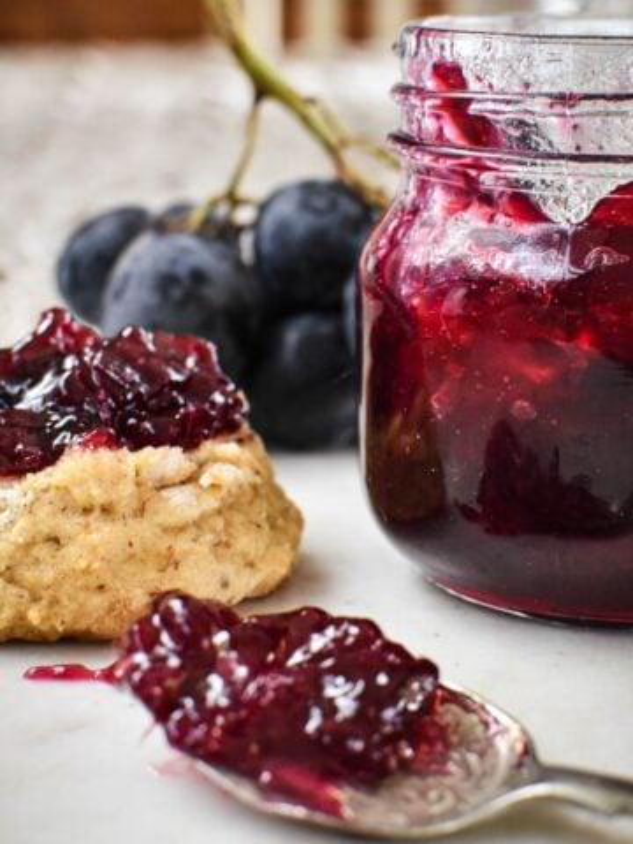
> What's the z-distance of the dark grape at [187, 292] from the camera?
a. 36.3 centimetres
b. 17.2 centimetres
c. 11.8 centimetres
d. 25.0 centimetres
a
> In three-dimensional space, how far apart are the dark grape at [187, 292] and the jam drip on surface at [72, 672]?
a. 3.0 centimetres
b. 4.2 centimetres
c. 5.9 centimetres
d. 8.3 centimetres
d
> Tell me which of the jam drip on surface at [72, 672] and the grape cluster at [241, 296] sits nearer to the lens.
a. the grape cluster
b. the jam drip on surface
b
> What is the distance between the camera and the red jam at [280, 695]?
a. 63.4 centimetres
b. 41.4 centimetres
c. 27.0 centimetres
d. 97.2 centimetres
c
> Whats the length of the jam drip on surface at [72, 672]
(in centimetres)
1.1 centimetres
